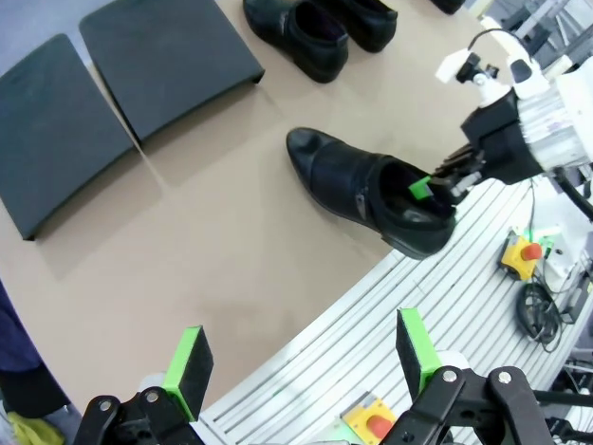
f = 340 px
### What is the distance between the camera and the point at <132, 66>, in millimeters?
I'd estimate 431 mm.

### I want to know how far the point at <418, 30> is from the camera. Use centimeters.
The point at <418, 30> sits about 66.5 cm away.

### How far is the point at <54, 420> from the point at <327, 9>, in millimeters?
It's about 1679 mm.

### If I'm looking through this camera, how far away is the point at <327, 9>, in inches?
Somewhere near 23.2 in.

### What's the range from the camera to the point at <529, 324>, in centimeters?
That's 65.5 cm.

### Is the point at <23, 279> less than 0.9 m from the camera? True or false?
true

